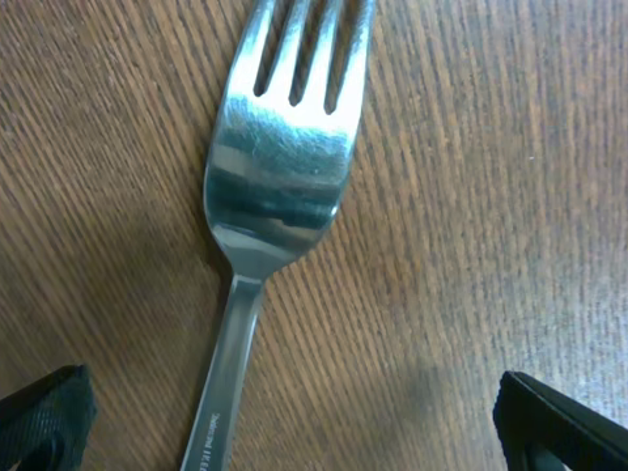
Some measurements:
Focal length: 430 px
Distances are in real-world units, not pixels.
the spot at (268, 444) to the spot at (309, 33) straight line - 4.4 in.
the spot at (81, 42) depth - 3.3 in.
nearer item, the spot at (558, 59) vs the spot at (487, 301) - The spot at (558, 59).
real distance the spot at (81, 42) to the spot at (50, 182) - 1.3 in.
